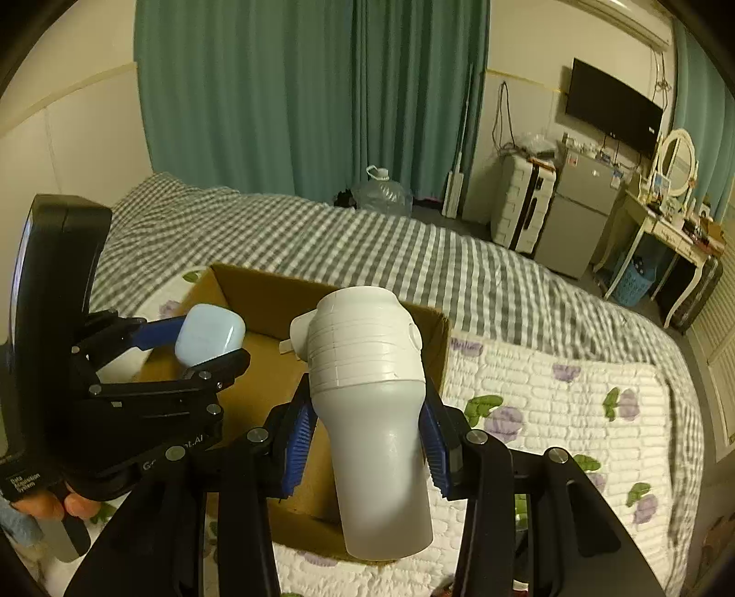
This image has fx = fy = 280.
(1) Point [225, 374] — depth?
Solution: 5.7 inches
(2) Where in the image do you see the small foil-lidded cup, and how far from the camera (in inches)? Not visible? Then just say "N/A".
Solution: N/A
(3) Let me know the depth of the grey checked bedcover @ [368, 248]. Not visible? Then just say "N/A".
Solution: 15.9 inches
